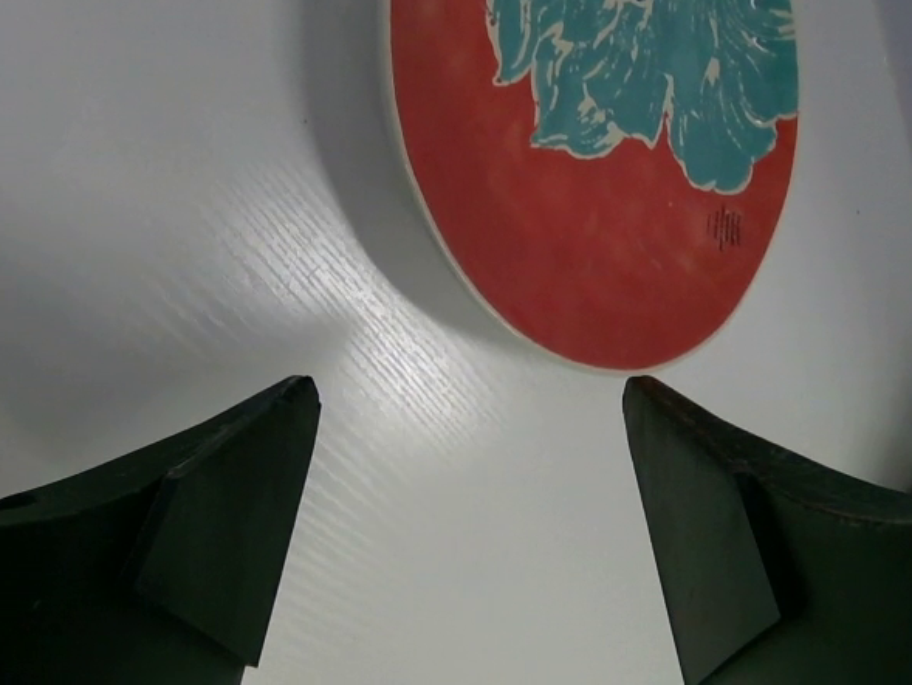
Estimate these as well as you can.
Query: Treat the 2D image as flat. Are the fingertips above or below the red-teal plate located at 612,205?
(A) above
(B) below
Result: B
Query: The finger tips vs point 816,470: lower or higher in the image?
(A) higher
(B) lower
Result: A
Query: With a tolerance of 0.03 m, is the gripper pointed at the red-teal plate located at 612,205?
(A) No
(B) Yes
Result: A
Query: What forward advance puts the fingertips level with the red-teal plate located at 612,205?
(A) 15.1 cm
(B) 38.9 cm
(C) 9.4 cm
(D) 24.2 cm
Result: C
